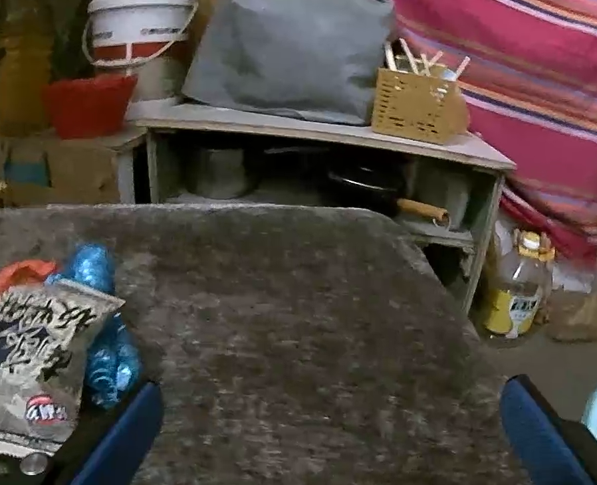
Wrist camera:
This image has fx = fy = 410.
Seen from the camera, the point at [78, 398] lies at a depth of 18.9 cm.
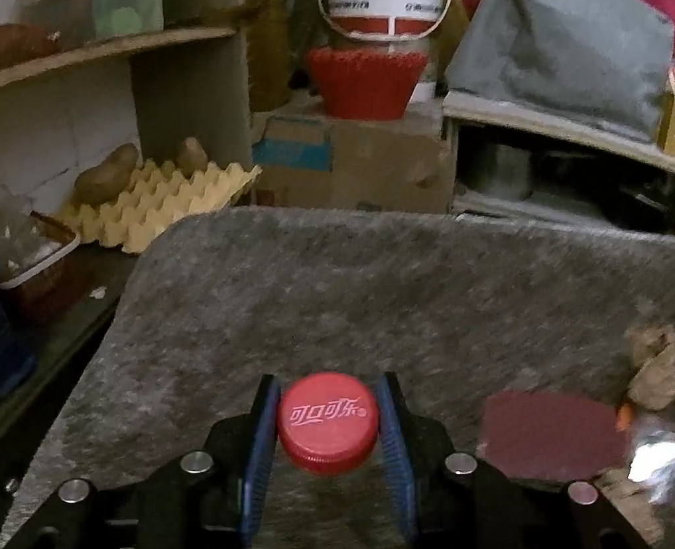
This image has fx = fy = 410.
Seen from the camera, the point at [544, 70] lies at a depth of 68.4 cm.
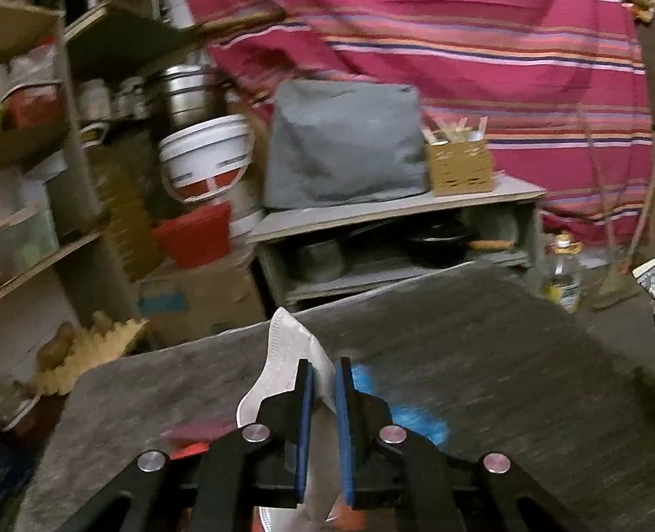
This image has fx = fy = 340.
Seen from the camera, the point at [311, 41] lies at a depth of 94.3 cm.
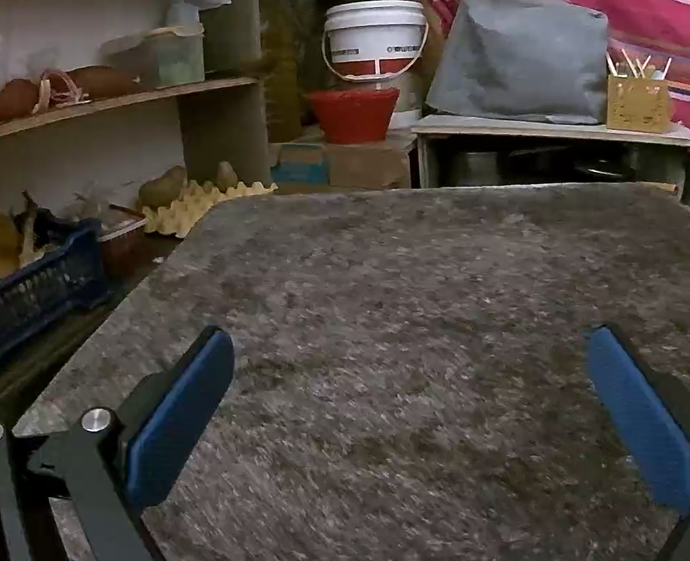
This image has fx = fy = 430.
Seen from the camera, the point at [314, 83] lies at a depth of 118.9 cm.
